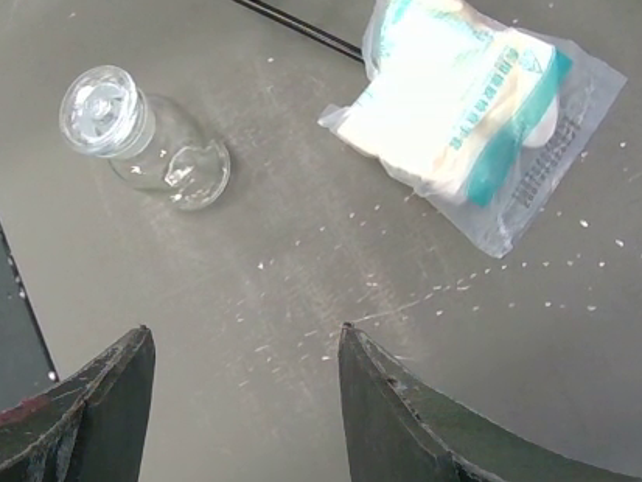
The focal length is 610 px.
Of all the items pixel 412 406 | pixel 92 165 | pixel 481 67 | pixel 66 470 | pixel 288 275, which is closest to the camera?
pixel 66 470

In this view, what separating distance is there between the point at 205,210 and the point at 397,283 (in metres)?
0.11

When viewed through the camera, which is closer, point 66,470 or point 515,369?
point 66,470

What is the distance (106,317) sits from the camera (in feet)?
1.07

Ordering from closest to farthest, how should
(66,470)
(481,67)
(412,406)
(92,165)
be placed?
(66,470) → (412,406) → (481,67) → (92,165)

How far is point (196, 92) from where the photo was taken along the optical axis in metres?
0.34

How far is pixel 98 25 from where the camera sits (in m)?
0.36

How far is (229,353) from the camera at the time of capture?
30.3cm

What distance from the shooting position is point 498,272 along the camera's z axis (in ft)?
0.92

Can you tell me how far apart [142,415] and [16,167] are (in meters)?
0.29

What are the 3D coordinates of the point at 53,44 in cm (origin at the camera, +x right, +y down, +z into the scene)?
(-16.8, -12.4, 37.2)

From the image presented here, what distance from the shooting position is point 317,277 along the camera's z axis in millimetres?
300

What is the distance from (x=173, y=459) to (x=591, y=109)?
257mm

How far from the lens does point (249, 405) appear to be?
0.30m

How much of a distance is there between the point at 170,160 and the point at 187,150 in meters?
0.01

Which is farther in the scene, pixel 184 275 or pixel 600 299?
pixel 184 275

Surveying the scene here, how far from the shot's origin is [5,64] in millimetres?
380

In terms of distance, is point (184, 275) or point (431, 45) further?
point (184, 275)

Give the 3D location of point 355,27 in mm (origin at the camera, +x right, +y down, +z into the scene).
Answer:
(17, -110, 321)

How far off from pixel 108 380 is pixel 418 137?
0.628 feet

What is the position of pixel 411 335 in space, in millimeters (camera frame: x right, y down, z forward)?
(41, 43, 283)

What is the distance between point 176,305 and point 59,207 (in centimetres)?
10.0

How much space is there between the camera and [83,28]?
368 millimetres
